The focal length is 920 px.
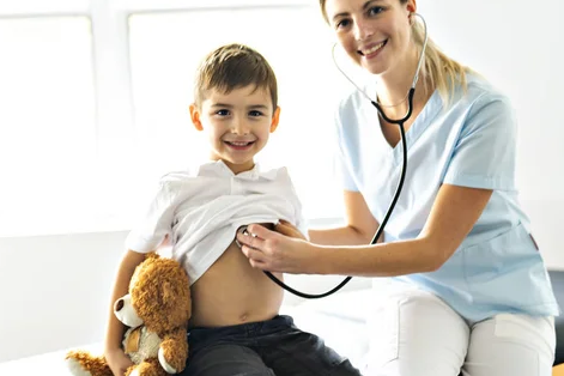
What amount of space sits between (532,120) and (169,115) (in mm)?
1143

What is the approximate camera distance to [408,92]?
1.78 meters

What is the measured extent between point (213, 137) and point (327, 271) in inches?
12.4

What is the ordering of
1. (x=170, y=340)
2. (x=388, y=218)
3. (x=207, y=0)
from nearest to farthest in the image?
(x=170, y=340), (x=388, y=218), (x=207, y=0)

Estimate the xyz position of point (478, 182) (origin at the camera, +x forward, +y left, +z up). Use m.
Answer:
(1.71, -0.37, 0.01)

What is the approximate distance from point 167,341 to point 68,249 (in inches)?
45.1

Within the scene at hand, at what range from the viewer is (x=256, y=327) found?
5.40 ft

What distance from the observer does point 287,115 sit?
2952 mm

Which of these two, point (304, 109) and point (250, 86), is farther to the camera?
point (304, 109)

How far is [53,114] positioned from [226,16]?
2.02ft

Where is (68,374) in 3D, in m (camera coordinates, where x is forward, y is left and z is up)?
(1.77, 0.41, -0.36)

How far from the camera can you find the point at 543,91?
9.46 ft

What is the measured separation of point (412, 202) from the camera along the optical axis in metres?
1.87

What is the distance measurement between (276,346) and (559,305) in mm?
809

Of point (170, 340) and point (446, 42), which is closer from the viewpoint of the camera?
point (170, 340)

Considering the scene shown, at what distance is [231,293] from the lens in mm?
1637

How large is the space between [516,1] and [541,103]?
0.33 metres

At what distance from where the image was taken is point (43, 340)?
8.72ft

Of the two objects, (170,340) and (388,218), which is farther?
(388,218)

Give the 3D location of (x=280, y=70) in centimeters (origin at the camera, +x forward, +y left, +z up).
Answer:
(294, 0, 38)

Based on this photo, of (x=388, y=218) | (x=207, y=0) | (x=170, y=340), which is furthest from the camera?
(x=207, y=0)

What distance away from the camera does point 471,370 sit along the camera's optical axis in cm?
173

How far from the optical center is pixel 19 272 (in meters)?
2.61
